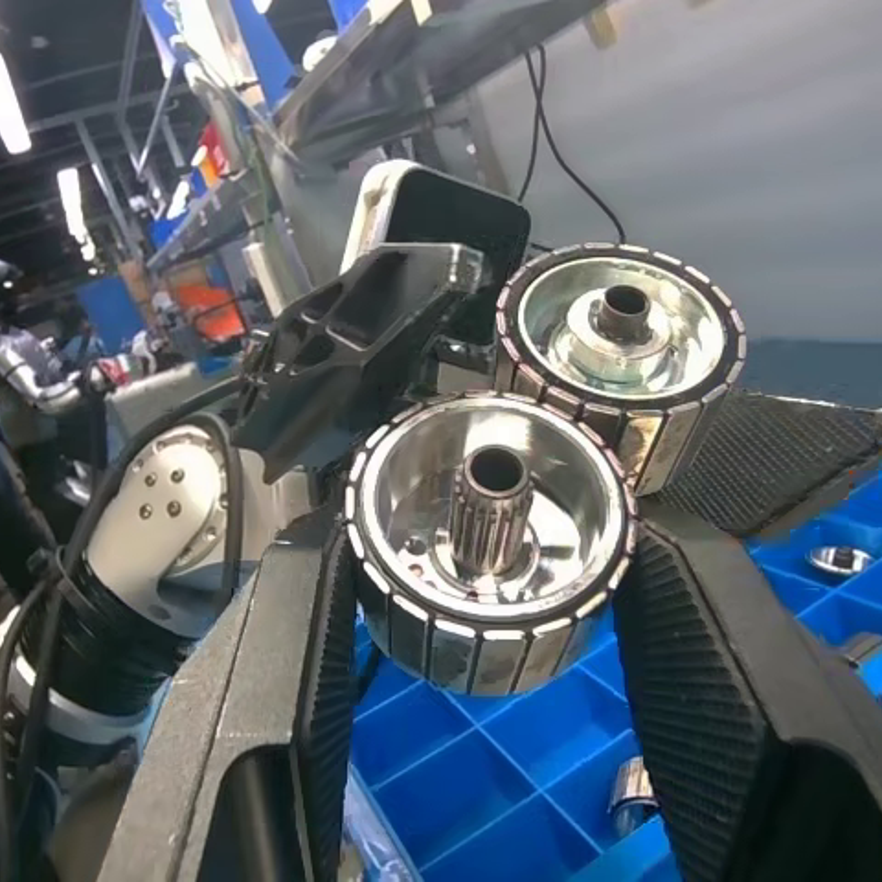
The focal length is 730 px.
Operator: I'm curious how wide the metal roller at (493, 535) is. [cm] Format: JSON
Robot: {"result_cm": 3.2}
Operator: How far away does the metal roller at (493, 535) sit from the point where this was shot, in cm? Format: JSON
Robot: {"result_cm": 8.1}
